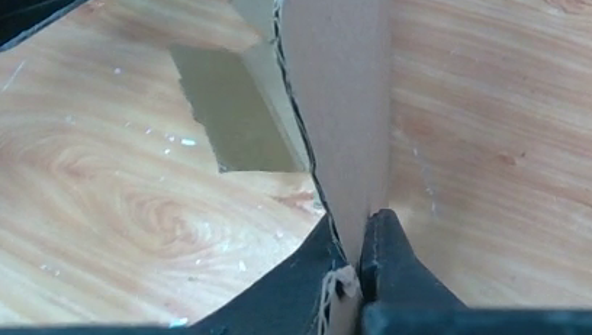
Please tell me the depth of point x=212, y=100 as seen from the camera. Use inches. roughly 14.4 inches
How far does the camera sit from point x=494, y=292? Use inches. roughly 11.5 inches
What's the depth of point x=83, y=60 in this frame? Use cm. roughly 40.3 centimetres
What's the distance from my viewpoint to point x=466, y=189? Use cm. roughly 31.1 centimetres
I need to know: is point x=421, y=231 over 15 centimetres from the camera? yes
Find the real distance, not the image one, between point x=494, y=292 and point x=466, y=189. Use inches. roughly 2.1 inches
